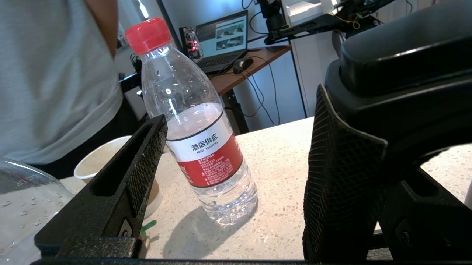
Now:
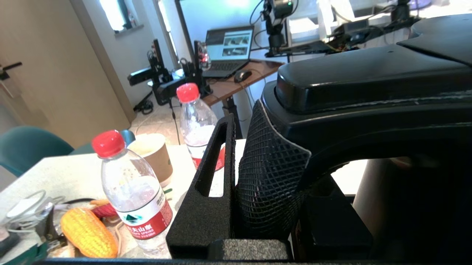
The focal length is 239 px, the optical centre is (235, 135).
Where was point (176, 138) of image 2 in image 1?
hidden
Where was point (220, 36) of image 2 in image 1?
[211, 29]
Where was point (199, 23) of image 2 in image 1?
[185, 21]
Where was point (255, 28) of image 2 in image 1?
[249, 12]
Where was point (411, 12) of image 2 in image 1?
out of view
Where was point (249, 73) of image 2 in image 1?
[250, 60]
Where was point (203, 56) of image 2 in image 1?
[192, 43]
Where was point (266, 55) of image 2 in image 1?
[266, 41]
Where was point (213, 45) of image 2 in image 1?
[204, 40]
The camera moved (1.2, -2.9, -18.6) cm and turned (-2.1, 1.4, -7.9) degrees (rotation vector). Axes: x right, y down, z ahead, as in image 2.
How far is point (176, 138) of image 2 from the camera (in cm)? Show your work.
In image 1: hidden, so can't triangulate
Depth ≈ 241.1 cm
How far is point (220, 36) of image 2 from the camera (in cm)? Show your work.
In image 1: (211, 29)
Lens distortion: small
With the camera's turn undone = (211, 29) rotated by (2.1, -1.4, 7.9) degrees = (220, 15)
Disparity in y = 15 - 36 = -21 px
Pixels from centre = 15 - 135 = -120 px
Depth = (focal length · move down - pixels from centre · move ahead) / disparity = (239 · (-2.9) - (-120) · (-18.6)) / (-21) = (-693.1 - 2232) / (-21) = -2925.1 / (-21) = 139.3 cm
